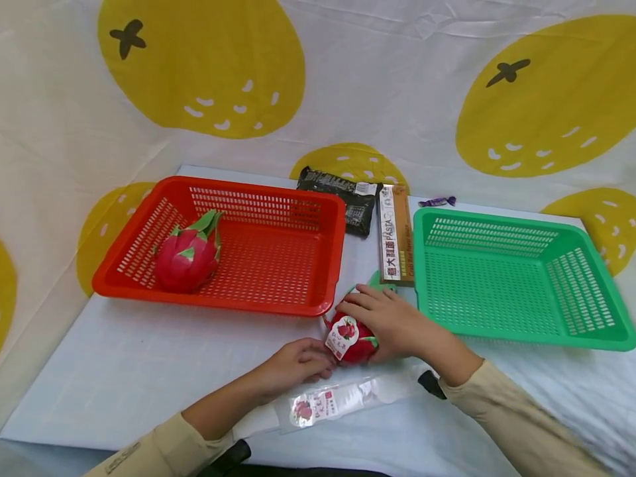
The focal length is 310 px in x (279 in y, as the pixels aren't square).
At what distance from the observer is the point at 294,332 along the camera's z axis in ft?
1.761

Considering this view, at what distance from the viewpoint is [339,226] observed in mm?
544

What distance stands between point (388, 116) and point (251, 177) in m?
0.363

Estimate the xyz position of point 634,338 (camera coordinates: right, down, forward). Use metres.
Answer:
(0.486, 0.172, 0.423)

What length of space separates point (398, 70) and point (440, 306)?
1.571 feet

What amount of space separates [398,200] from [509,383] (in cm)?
46.0

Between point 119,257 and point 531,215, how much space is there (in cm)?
86.3

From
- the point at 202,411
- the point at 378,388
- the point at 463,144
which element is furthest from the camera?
the point at 463,144

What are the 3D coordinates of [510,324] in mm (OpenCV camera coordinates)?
(361, 180, 541)

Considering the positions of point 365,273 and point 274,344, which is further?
point 365,273

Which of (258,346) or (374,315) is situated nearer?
(374,315)

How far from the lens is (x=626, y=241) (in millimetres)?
599

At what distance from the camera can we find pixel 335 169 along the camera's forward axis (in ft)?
2.403

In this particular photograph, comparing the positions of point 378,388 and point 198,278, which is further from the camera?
point 198,278

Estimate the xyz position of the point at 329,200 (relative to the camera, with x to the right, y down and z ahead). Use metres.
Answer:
(0.023, -0.079, 0.574)

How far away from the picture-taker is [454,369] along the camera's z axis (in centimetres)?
34.7

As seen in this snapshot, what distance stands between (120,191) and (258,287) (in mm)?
312

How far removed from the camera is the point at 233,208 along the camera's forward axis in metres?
0.653

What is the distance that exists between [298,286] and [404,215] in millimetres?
287

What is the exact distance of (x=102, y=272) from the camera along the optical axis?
477 millimetres

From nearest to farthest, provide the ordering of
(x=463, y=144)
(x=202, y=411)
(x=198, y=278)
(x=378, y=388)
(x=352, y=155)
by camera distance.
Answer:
1. (x=202, y=411)
2. (x=378, y=388)
3. (x=198, y=278)
4. (x=463, y=144)
5. (x=352, y=155)

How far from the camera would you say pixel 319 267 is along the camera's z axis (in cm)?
56.8

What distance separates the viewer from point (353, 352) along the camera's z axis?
444 mm
